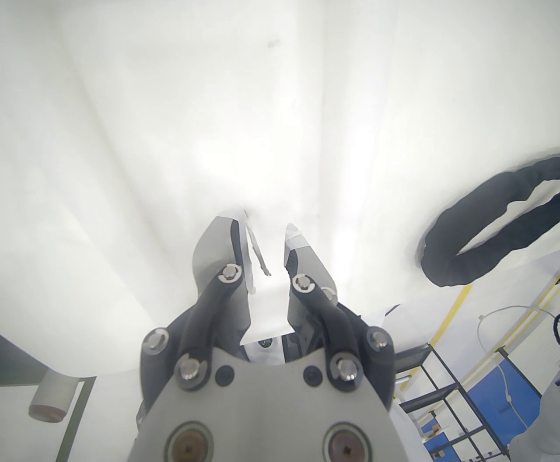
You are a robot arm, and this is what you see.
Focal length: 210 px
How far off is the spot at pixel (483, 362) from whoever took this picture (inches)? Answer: 106.4 inches
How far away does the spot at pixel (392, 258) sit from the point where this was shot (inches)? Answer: 9.7 inches
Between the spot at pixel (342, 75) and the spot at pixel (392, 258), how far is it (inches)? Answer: 8.0 inches
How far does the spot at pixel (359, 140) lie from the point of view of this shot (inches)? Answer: 6.0 inches
